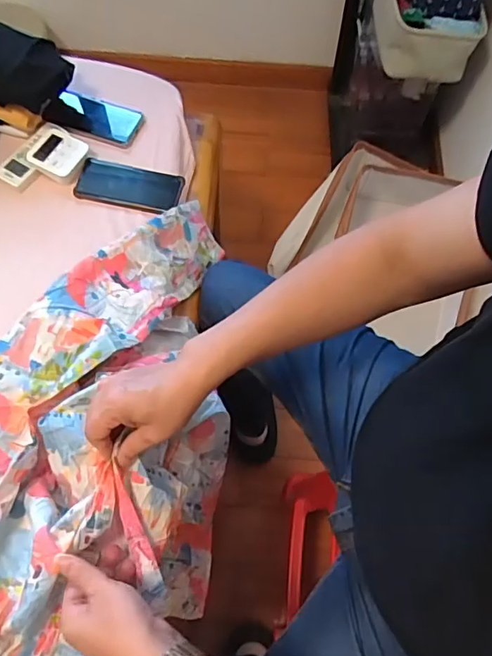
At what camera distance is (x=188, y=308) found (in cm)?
77.1

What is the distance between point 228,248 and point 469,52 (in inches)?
28.21

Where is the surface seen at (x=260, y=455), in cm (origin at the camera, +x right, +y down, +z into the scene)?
(3.2, 28.3, 110.3)

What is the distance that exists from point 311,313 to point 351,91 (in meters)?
1.095

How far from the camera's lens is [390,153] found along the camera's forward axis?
132.7 cm

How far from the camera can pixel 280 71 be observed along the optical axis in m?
1.580

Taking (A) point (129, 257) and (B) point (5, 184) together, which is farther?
(B) point (5, 184)

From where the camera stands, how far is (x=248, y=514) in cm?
112.6

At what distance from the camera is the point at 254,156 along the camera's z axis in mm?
1505

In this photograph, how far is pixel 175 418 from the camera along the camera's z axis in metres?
0.496

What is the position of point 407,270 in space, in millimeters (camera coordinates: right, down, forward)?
(135, -47, 429)

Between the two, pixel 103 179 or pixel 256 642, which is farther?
pixel 256 642

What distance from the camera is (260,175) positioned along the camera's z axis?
58.18 inches

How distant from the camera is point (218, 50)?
66.99 inches

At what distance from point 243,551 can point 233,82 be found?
1368mm

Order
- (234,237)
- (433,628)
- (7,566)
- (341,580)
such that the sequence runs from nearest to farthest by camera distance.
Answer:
(433,628) < (7,566) < (341,580) < (234,237)

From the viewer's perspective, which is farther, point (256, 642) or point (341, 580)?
point (256, 642)

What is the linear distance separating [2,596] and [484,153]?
1.528 meters

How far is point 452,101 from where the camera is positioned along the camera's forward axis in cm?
128.1

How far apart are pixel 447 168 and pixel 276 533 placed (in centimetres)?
107.1

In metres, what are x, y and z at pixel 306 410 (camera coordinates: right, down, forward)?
(0.079, 0.109, 0.656)

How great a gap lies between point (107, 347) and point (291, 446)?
67.0 centimetres

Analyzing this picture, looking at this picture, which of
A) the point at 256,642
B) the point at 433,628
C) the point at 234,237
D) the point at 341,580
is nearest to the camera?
the point at 433,628
